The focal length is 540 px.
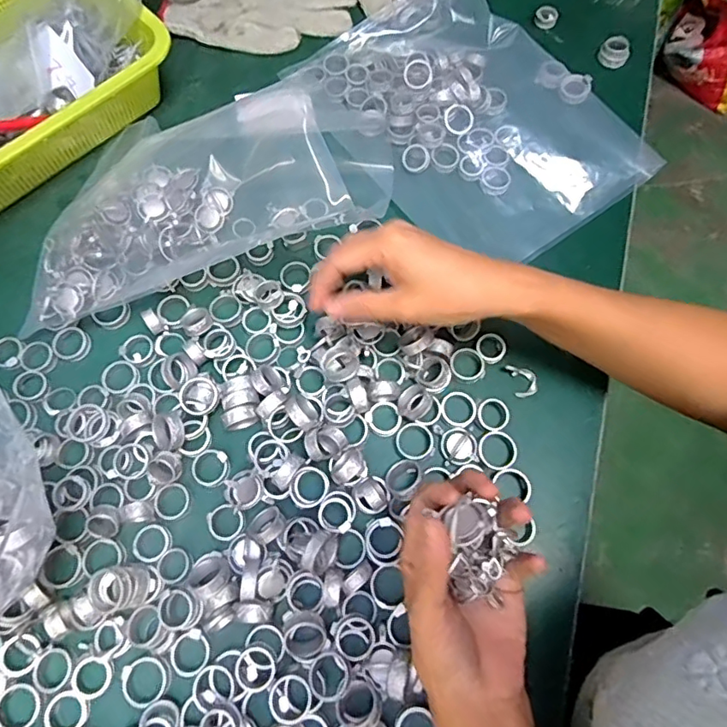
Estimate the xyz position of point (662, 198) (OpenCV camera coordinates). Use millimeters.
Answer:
(772, -429, 1381)

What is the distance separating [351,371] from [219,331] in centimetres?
11.0

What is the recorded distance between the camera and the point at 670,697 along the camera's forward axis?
0.238 metres

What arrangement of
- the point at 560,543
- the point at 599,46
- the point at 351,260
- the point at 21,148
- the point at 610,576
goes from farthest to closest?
the point at 610,576
the point at 599,46
the point at 21,148
the point at 560,543
the point at 351,260

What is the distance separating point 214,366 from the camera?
0.417 meters

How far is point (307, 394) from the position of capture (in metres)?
0.410

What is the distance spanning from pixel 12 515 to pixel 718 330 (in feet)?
1.399

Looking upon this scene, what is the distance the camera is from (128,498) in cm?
38.4

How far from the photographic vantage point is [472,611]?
0.322 meters

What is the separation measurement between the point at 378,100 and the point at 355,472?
34.2 cm

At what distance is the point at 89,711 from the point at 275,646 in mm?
119

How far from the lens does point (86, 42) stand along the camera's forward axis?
45.9cm

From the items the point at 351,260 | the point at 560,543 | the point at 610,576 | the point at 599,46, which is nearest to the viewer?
the point at 351,260

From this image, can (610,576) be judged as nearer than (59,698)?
No

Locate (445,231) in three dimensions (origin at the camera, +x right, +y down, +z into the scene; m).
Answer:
(0.068, -0.110, 0.443)

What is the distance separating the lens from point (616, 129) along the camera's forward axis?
48.3cm

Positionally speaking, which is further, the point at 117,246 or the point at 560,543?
the point at 117,246

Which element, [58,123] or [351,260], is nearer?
[351,260]

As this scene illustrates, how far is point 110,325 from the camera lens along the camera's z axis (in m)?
0.429

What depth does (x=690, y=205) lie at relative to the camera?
137.5 cm

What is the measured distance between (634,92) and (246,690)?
597 mm

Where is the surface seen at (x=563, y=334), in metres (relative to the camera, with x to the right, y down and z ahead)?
(0.129, -0.020, 0.352)

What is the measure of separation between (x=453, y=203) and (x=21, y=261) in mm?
373
